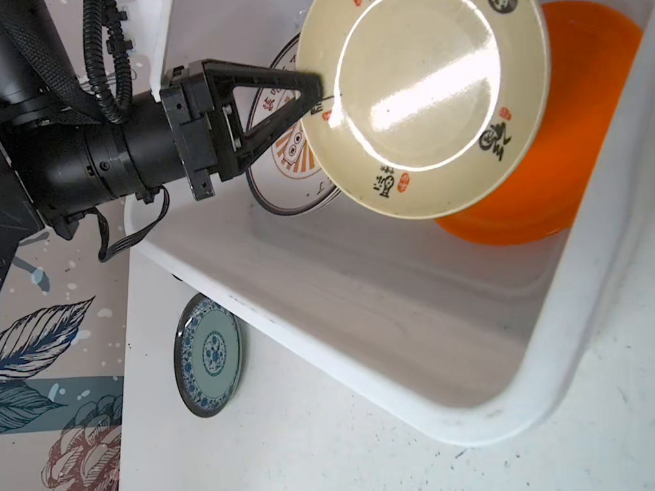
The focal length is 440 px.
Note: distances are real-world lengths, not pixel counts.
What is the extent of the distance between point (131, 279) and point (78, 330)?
137mm

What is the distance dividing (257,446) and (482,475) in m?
0.248

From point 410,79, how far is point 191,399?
444 mm

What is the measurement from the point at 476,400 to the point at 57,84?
0.270m

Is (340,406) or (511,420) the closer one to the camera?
(511,420)

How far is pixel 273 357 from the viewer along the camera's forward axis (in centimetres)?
47.1

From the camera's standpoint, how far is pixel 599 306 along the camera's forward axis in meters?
0.168

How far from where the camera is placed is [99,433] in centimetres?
72.7

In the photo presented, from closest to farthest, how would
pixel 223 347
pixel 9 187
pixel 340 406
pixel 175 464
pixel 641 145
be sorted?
pixel 641 145 < pixel 9 187 < pixel 340 406 < pixel 223 347 < pixel 175 464

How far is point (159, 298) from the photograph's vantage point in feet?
2.169

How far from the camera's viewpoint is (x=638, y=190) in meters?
0.168

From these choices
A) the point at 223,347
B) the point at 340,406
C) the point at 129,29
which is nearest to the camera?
the point at 129,29

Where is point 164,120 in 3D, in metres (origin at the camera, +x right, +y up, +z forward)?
(-0.104, 0.073, 0.271)

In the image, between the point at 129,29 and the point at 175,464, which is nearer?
the point at 129,29

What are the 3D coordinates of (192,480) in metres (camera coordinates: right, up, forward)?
(-0.181, -0.294, 0.536)

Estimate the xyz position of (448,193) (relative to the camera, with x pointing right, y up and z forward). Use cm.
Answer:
(7.4, 2.9, 29.6)

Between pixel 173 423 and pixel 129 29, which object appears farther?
pixel 173 423

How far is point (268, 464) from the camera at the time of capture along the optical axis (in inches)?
17.74

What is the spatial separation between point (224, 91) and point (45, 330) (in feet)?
2.092

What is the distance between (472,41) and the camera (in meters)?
0.261

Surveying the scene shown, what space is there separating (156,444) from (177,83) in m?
0.542

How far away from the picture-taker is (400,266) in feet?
1.260

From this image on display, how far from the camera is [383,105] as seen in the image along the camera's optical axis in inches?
12.03
